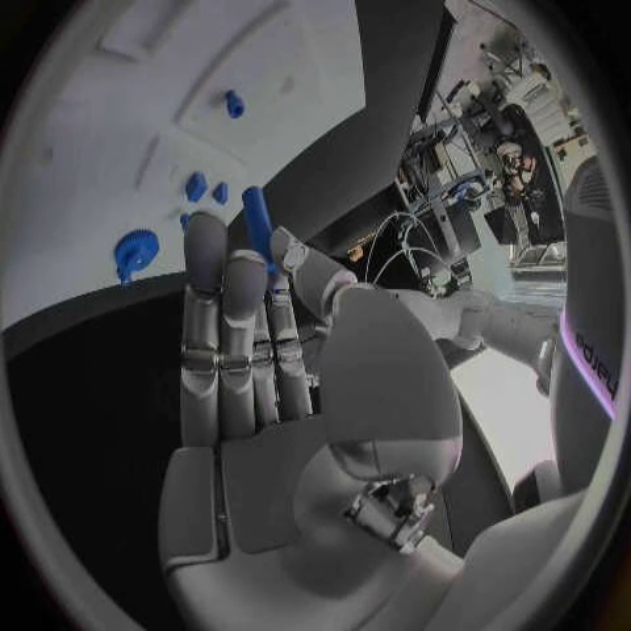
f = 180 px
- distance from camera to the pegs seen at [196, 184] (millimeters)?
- Around 140 mm
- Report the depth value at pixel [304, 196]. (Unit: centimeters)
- Around 35 cm
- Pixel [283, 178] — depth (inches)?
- Around 10 in
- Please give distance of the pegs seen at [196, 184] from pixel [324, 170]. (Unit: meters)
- Around 0.24 m
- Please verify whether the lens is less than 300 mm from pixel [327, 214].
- No
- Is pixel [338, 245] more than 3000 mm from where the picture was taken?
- No
